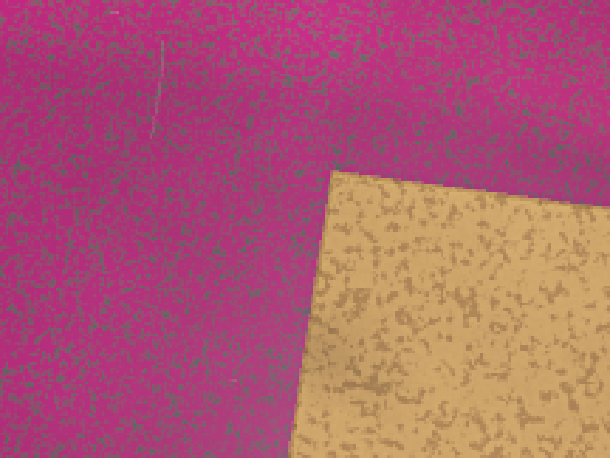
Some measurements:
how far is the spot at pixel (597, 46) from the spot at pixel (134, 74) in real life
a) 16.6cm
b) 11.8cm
b) 11.8cm
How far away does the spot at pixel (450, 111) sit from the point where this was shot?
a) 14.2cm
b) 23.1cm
b) 23.1cm
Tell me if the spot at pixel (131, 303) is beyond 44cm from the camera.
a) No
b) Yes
a) No
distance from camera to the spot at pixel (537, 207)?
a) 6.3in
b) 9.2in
a) 6.3in
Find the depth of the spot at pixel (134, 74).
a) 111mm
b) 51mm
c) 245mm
c) 245mm
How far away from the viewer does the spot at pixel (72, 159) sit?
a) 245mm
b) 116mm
a) 245mm
